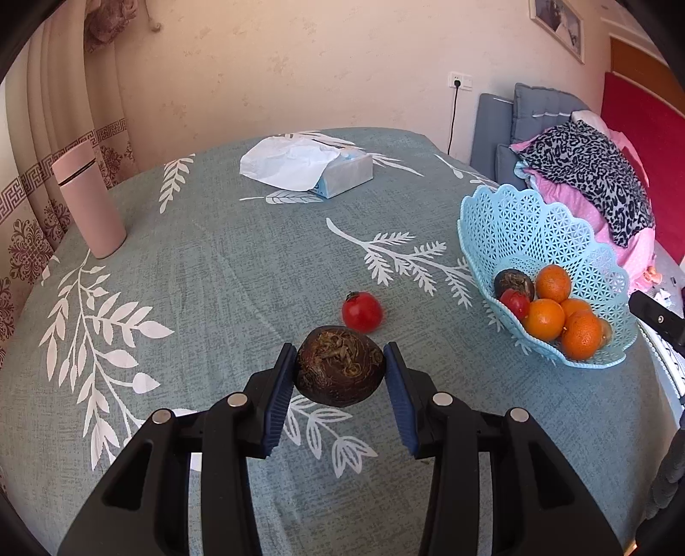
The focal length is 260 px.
1. Which way should the wrist camera pan, right or left, to bring the basket at [531, 223] to the middle of the image?
Right
2. Suppose the basket at [531, 223] gets bumped leftward in the photo. Does that move it toward the centre?
Yes
